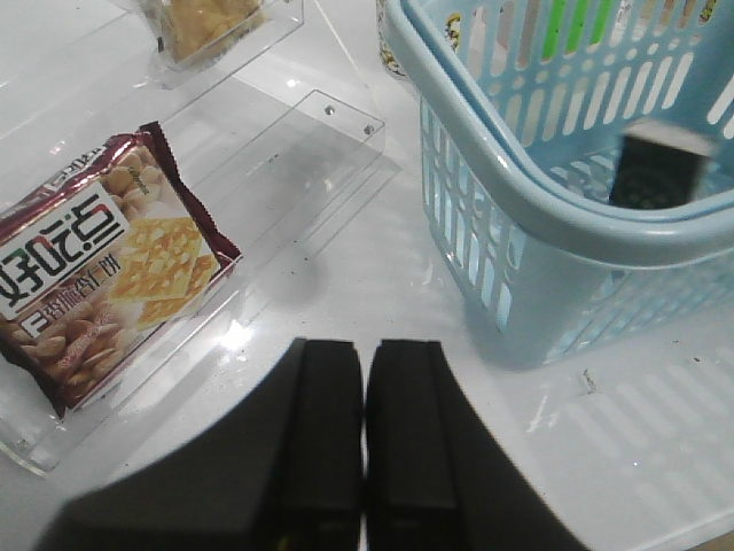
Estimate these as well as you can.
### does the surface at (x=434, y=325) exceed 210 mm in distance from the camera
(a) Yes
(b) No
a

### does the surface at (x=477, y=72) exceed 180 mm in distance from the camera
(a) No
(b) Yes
b

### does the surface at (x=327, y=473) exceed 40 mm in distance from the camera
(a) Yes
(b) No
a

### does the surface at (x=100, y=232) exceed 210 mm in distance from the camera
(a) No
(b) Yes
b

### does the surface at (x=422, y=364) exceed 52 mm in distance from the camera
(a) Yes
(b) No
a

